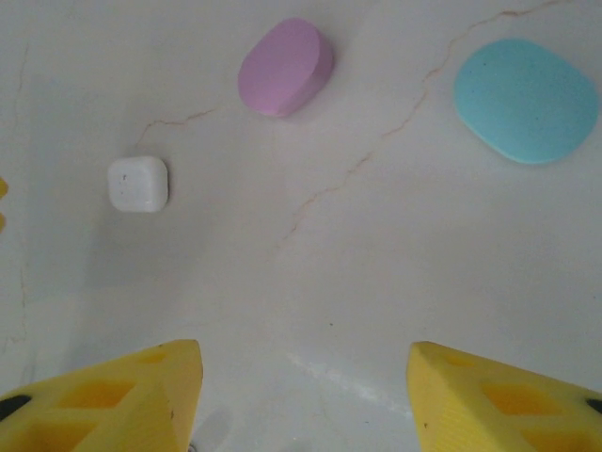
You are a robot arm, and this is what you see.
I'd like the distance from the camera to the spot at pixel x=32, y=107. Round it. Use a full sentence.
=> The camera is separated from the spot at pixel x=32, y=107 by 15 inches.
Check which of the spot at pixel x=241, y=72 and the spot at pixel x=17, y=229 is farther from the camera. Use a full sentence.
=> Of the spot at pixel x=241, y=72 and the spot at pixel x=17, y=229, the more distant from the viewpoint is the spot at pixel x=17, y=229.
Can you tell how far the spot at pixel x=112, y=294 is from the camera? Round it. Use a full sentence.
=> The distance from the camera to the spot at pixel x=112, y=294 is 14 inches.
